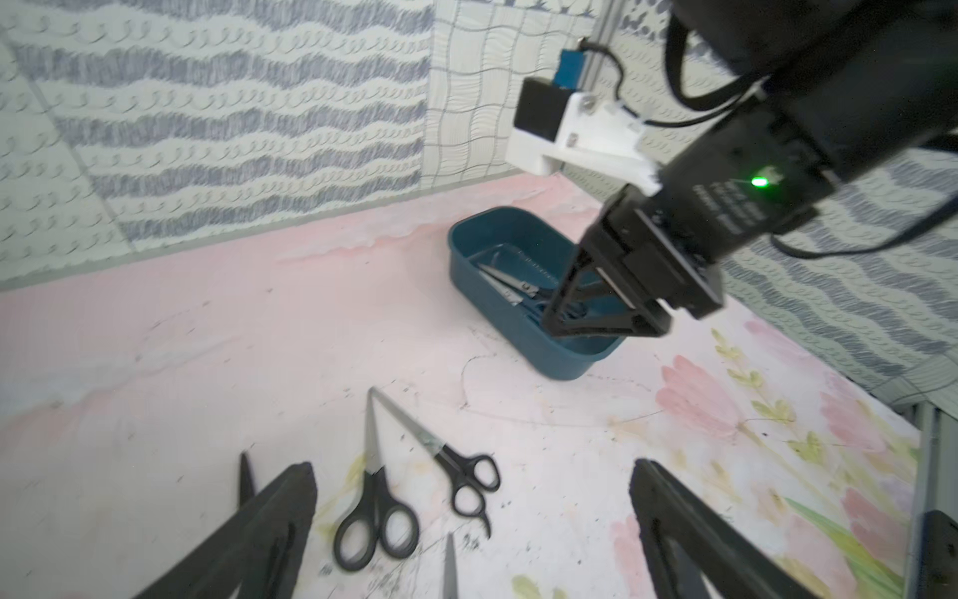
How far apart are the fingertips and the black scissors near (460, 466)?
23.4 cm.
